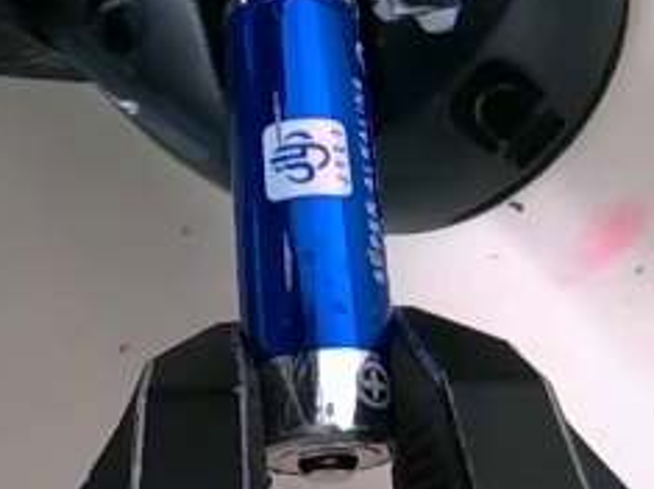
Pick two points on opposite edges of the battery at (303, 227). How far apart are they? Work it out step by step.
Actual size ≈ 1.3 cm
Endpoints: (236, 234), (380, 220)
Size in pixels = sqrt((380 - 236)^2 + (234 - 220)^2) = 145 px
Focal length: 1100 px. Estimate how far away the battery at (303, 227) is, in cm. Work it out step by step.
Distance = focal length * actual size / size in pixels = 1100 * 1.3 / 145 = 9.9 cm
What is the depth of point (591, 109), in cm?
11.6
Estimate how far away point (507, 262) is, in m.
0.127
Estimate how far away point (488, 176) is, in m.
0.117
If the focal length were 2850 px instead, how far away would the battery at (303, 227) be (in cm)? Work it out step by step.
Distance = focal length * actual size / size in pixels = 2850 * 1.3 / 145 = 25.6 cm
